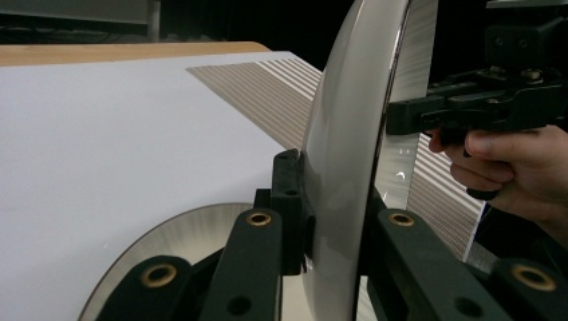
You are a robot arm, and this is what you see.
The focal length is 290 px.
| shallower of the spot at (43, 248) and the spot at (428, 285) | spot at (428, 285) |
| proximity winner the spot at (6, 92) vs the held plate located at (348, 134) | held plate located at (348, 134) |
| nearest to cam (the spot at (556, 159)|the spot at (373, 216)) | spot at (373, 216) |
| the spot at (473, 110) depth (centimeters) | 19.3 |
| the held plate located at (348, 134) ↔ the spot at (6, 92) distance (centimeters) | 38.2 |
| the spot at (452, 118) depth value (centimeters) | 20.0 |
